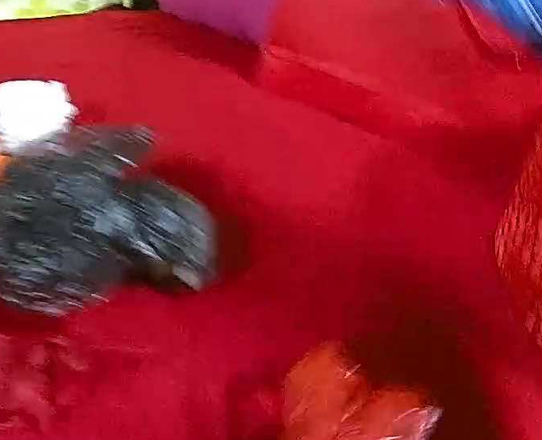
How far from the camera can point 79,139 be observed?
225 millimetres

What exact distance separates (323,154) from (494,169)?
0.538ft

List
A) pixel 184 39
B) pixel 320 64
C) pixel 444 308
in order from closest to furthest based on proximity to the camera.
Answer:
1. pixel 444 308
2. pixel 320 64
3. pixel 184 39

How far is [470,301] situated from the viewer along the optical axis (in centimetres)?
28.8

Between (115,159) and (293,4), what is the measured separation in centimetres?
25.5

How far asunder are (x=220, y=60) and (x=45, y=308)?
38.1 cm

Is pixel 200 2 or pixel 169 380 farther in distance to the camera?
pixel 200 2

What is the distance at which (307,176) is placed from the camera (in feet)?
1.147

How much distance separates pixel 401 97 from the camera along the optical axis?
0.413 metres

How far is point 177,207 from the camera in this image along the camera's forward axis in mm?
222

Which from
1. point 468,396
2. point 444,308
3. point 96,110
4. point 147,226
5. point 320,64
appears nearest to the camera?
point 147,226

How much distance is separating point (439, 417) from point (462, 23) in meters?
0.308

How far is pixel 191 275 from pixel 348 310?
0.088 metres

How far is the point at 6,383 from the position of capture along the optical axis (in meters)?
0.160

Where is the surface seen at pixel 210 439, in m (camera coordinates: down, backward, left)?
(0.085, -0.178, 0.023)

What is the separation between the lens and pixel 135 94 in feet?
1.336

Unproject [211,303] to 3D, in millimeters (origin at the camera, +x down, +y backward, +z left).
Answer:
(40, -236, 29)

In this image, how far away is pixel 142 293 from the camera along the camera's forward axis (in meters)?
0.232

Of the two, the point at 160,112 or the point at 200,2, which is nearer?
the point at 160,112

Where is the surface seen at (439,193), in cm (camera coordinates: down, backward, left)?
(-2.7, -38.4, -13.5)

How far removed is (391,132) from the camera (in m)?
0.431

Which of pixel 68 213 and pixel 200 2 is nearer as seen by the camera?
pixel 68 213

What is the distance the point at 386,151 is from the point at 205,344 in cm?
26.4
